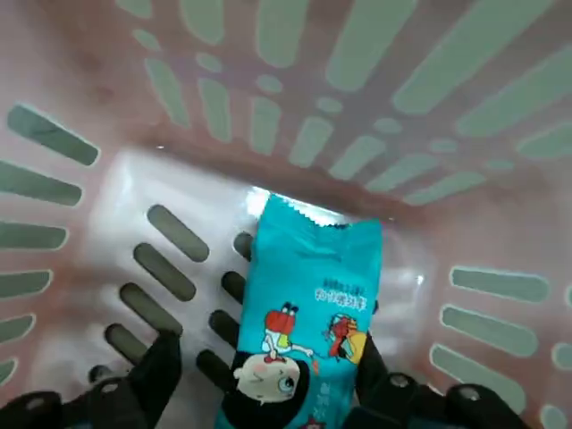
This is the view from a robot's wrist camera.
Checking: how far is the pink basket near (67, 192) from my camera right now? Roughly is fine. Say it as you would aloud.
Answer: thirteen centimetres
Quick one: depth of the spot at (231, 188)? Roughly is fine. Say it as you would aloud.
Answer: sixteen centimetres
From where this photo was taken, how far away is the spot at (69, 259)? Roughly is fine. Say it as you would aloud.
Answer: fourteen centimetres
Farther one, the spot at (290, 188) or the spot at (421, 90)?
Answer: the spot at (290, 188)
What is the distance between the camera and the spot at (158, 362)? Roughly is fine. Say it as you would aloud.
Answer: twelve centimetres
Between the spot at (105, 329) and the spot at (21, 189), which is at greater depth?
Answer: the spot at (105, 329)
